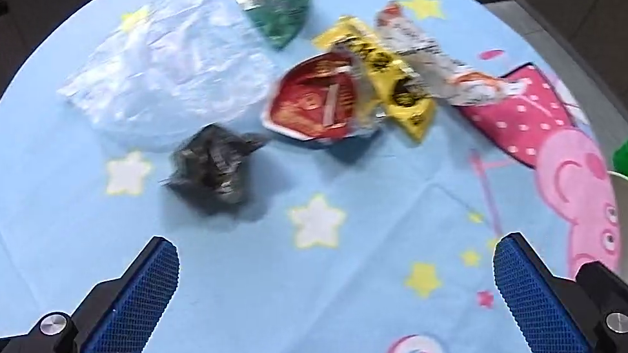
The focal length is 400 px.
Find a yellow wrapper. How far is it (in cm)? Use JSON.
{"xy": [408, 103], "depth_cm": 29.5}
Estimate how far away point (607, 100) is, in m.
1.24
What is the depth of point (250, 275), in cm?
22.5
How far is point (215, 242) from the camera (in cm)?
23.3
